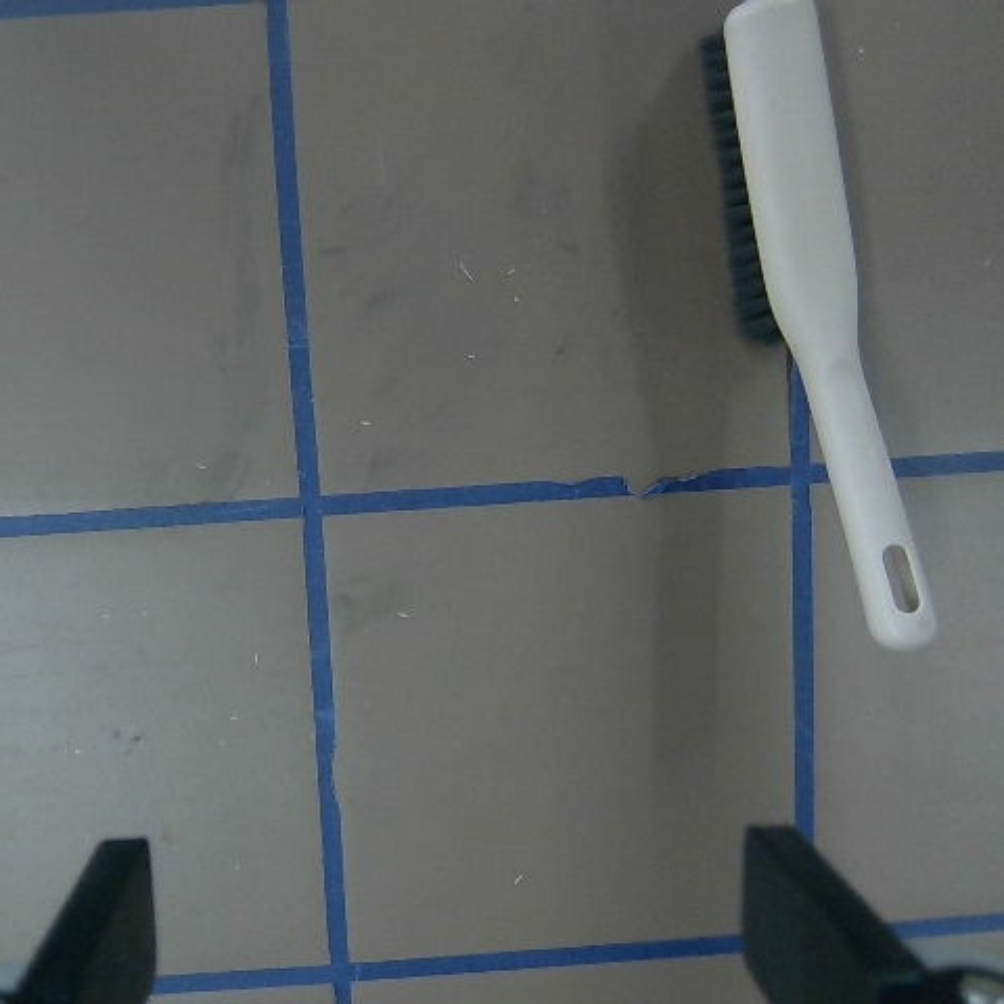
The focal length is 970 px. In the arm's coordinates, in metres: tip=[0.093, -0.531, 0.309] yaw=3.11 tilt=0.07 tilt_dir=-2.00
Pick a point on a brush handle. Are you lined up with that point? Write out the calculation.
Brush handle: at (892, 580)
Where the gripper would land: (382, 599)
Error right in the image ≈ 0.205 m
Error up in the image ≈ 0.013 m
Image right, in the arm's axes = (cos(yaw), sin(yaw)) = (cos(3.11), sin(3.11)) = (-1.000, 0.032)
Image up, in the arm's axes = (-sin(yaw), cos(yaw)) = (-0.032, -1.000)
Move = error right × image right + error up × image up = 0.205 × (-1.000, 0.032) + 0.013 × (-0.032, -1.000) = (-0.205, -0.006) m
New position = tip + move = (0.093, -0.531) + (-0.205, -0.006) = (-0.112, -0.537) m
Distance to move = √((-0.205)² + (-0.006)²) = 0.205 m
Lined up (within 0.02 m)? 0.205 ≥ 0.02, so no
